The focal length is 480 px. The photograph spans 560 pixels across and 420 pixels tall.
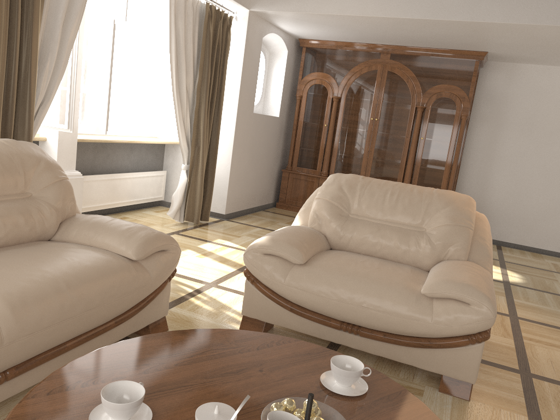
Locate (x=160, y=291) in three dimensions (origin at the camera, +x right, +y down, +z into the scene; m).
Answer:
(-0.60, 0.41, 2.44)

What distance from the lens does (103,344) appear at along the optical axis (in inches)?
84.3

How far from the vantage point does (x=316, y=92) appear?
21.3ft

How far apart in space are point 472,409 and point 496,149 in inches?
187

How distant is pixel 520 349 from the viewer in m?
3.00

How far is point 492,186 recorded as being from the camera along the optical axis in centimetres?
631

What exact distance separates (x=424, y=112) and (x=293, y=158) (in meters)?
1.82

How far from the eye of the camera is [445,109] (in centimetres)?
589

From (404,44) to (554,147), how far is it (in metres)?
2.25

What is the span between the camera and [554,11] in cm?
413

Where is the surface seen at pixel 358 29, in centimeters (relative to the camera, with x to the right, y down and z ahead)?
(87, -201, 540)

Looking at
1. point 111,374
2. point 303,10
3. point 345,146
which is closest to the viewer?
point 111,374

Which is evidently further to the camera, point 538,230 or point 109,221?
point 538,230

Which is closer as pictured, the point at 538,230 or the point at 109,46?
the point at 109,46

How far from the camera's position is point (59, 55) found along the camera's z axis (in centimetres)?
329

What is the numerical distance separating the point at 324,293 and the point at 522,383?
1.16 metres

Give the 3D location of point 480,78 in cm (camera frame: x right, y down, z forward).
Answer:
(257, -169, 622)

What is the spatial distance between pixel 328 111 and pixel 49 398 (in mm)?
5633

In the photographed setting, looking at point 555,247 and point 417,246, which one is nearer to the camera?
point 417,246

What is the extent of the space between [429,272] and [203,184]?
9.48ft

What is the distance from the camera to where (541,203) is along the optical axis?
20.1 ft

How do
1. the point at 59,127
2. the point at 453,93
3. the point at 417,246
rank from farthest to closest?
the point at 453,93
the point at 59,127
the point at 417,246

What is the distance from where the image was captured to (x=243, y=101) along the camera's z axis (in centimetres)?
545
